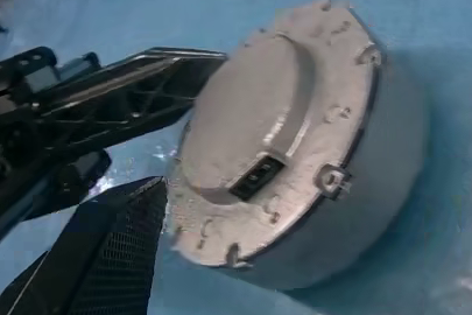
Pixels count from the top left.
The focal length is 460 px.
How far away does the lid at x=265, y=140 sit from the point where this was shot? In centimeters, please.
13.3 cm.

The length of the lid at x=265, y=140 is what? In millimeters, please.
97 mm.

